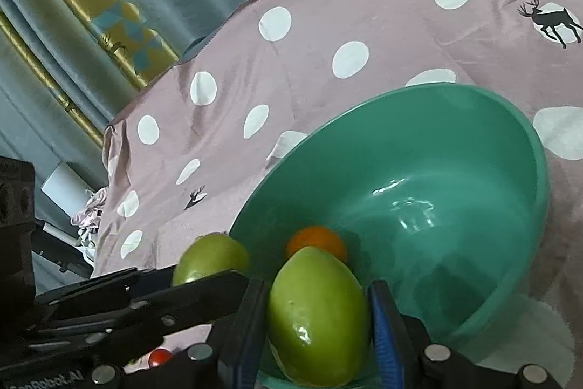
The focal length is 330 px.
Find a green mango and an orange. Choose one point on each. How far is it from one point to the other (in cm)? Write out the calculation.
Green mango: pixel (318, 329), depth ≈ 9.4 cm
Orange: pixel (321, 237), depth ≈ 23.4 cm
Difference across the image ≈ 1.5 cm
Depth difference = 23.4 - 9.4 = 14.0 cm
Straight-line distance = √(difference across the image² + depth difference²) = √(1.5² + 14.0²) = 14.1 cm
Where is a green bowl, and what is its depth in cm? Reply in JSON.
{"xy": [429, 178], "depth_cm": 24.3}
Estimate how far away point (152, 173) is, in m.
0.71
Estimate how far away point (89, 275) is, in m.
1.32
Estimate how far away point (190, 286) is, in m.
0.12
